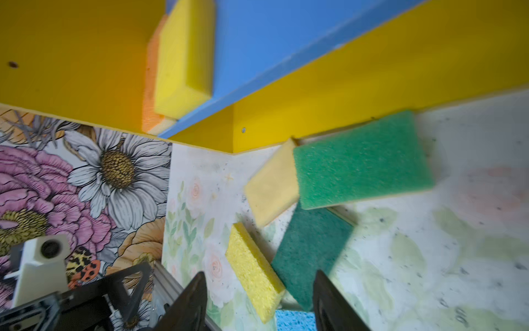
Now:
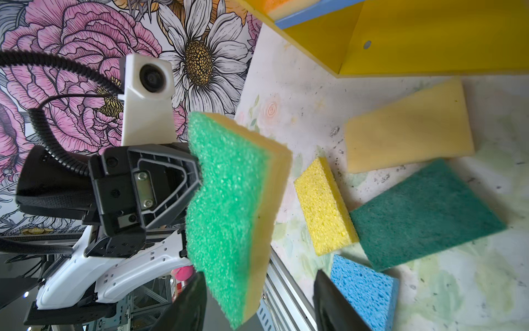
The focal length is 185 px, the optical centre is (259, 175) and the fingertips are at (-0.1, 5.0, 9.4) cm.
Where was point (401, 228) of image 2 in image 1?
[305, 260]
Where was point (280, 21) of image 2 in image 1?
[159, 135]
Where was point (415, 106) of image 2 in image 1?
[277, 163]
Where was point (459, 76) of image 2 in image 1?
[293, 137]
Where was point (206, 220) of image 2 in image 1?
out of view
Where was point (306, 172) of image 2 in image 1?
[230, 241]
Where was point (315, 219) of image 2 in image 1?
[249, 284]
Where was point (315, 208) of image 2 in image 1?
[246, 273]
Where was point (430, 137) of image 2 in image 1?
[291, 181]
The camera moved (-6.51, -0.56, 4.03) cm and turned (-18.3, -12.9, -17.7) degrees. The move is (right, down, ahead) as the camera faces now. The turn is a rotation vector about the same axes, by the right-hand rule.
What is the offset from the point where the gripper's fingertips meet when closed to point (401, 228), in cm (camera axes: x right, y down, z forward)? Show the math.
In image 1: (305, 260)
Lens distortion: small
Without the rotation = (305, 260) rotated by (18.3, 12.9, 17.7) degrees = (326, 215)
Parallax in x = 326 - 401 = -75 px
Pixels from centre = 326 - 259 = 67 px
Depth = (focal length * move right - pixels from centre * move ahead) / parallax = (185 * (-6.51) - 67 * 4.03) / (-75) = (-1204.35 - 270.01) / (-75) = -1474.36 / (-75) = 19.7 cm
Right of the camera: about 15.2 cm
Down from the camera: about 5.2 cm
From the fingertips = (right, down, depth) - fingertips = (15.2, 5.2, 19.7) - (-0.1, 5.0, 9.4) = (15.3, 0.2, 10.3) cm
Between the fingers? no
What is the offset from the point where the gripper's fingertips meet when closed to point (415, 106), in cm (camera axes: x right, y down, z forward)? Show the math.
In image 1: (277, 163)
Lens distortion: small
Without the rotation = (277, 163) rotated by (18.3, 12.9, 17.7) degrees = (337, 113)
Parallax in x = 337 - 415 = -78 px
Pixels from centre = 337 - 259 = 78 px
Depth = (focal length * move right - pixels from centre * move ahead) / parallax = (185 * (-6.51) - 78 * 4.03) / (-78) = (-1204.35 - 314.34) / (-78) = -1518.69 / (-78) = 19.5 cm
Right of the camera: about 16.5 cm
Down from the camera: about -6.8 cm
From the fingertips = (right, down, depth) - fingertips = (16.5, -6.8, 19.5) - (-0.1, 5.0, 9.4) = (16.6, -11.8, 10.1) cm
Between the fingers? no
